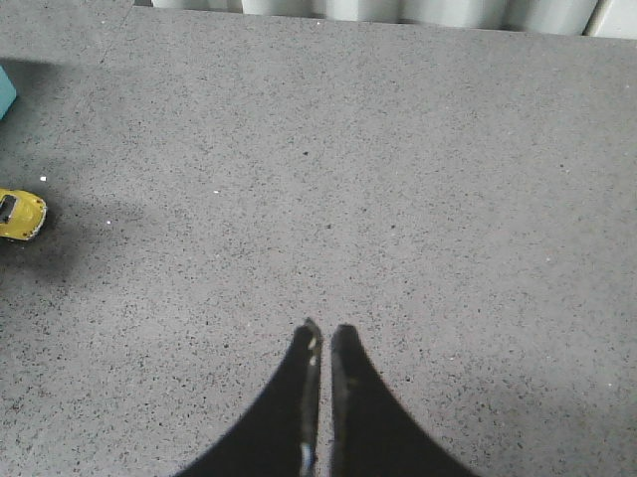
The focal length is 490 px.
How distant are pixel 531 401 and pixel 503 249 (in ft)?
0.427

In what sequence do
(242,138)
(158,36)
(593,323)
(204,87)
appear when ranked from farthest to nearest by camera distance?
(158,36), (204,87), (242,138), (593,323)

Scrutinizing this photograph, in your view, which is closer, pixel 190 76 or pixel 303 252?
pixel 303 252

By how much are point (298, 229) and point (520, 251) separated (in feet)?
0.659

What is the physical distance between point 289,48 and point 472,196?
289 mm

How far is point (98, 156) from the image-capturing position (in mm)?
514

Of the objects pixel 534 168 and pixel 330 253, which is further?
pixel 534 168

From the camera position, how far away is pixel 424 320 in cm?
40.7

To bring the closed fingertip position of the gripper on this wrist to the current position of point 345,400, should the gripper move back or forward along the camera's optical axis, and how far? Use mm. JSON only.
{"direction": "back", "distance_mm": 37}

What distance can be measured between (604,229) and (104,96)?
0.538 metres

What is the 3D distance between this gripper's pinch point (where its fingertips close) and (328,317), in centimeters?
29.8

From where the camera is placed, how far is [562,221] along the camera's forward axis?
0.449 m

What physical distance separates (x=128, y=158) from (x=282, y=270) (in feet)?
0.698

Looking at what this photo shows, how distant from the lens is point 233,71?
0.573 metres

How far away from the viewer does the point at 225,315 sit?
417 mm

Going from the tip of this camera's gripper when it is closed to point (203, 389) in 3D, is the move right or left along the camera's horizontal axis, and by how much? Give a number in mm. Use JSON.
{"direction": "left", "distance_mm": 94}

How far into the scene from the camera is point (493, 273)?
426 millimetres

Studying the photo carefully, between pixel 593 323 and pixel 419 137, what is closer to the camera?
pixel 593 323

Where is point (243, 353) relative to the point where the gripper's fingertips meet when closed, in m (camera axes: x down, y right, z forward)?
(0.071, -0.065, 0.282)

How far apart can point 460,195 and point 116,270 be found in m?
0.327

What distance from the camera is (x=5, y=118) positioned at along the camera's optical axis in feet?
1.796

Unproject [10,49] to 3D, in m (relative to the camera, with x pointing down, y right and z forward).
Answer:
(-0.222, -0.387, 0.609)

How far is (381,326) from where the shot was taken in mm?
406

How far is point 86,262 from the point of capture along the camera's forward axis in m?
0.448

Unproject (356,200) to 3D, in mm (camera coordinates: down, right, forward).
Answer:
(-27, 34, 472)

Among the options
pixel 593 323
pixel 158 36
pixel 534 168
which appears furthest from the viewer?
pixel 158 36

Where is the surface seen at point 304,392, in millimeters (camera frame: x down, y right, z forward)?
(28, -3, 84)
